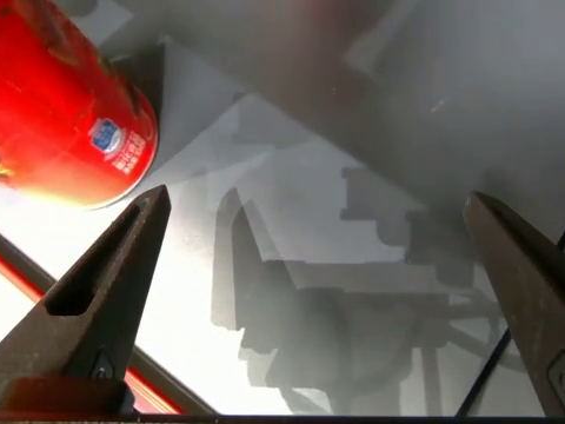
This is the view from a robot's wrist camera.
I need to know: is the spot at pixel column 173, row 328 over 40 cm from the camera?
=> No.
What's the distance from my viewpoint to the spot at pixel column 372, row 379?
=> 15.4 cm.
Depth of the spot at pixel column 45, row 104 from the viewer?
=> 10.9 cm.
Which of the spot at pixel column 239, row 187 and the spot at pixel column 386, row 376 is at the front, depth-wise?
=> The spot at pixel column 386, row 376.
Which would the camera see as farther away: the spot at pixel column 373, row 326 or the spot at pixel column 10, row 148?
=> The spot at pixel column 373, row 326.
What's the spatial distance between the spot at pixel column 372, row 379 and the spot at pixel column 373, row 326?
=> 2.1 cm.
